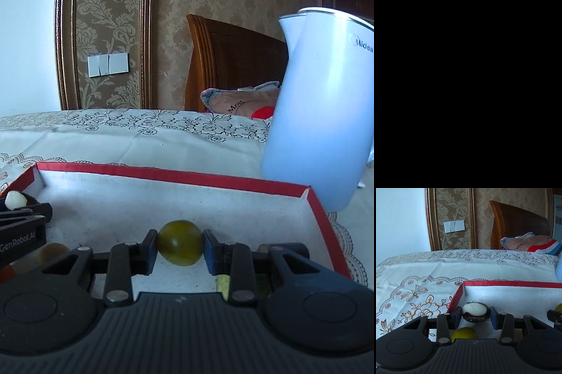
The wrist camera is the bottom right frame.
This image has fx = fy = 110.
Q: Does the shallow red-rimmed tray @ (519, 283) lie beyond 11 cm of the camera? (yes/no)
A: Yes.
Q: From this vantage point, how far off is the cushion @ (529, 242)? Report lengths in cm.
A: 90 cm.
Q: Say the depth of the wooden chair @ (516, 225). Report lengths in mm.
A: 1031 mm.
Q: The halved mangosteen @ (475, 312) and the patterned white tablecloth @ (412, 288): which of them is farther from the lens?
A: The patterned white tablecloth.
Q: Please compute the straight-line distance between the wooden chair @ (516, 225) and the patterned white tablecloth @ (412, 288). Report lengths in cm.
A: 124 cm.
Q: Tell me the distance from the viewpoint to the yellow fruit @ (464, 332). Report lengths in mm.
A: 121 mm.
